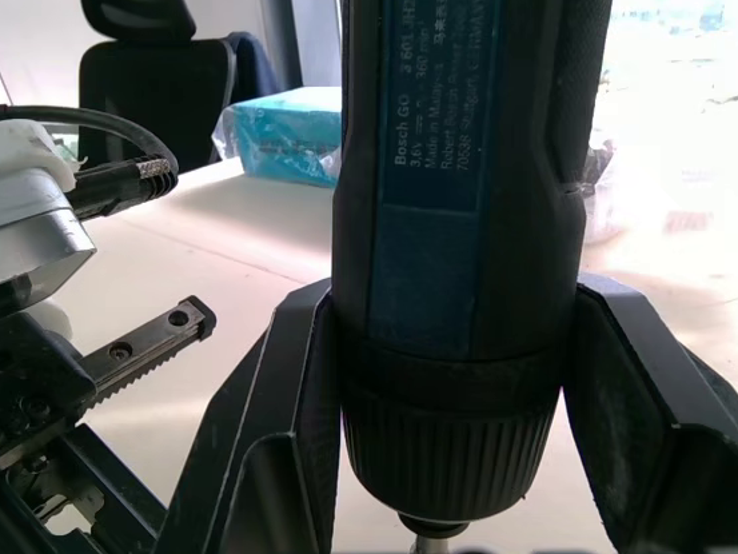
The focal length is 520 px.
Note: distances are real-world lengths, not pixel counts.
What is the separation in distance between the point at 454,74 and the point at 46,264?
0.324ft

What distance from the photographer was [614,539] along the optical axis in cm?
7.0

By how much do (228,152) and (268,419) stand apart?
70.3 centimetres

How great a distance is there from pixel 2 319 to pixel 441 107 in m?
0.12

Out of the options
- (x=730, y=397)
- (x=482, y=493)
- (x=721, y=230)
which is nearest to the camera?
(x=730, y=397)

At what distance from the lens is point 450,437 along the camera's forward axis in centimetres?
7.8

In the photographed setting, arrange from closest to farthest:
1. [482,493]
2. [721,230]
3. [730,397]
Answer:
1. [730,397]
2. [482,493]
3. [721,230]

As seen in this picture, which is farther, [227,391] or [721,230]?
[721,230]

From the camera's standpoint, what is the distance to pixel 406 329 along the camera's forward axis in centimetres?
7.2

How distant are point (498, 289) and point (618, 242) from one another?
405 millimetres

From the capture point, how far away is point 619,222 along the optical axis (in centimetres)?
44.1

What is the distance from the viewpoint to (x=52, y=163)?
0.378 ft

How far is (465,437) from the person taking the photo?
0.08m

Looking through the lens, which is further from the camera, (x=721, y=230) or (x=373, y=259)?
(x=721, y=230)

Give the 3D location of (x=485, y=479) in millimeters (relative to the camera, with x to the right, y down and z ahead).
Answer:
(19, 32, 83)

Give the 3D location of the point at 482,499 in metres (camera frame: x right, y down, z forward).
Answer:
(0.019, 0.037, 0.086)

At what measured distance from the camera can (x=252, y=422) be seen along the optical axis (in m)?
0.06

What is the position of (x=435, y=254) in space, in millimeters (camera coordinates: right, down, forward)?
(9, -3, 68)

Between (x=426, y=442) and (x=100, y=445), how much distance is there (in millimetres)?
96

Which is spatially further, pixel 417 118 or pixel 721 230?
pixel 721 230

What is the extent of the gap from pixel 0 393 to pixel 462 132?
11.9 cm

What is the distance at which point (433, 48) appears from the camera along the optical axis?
6.1 cm

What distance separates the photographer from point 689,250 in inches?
15.88
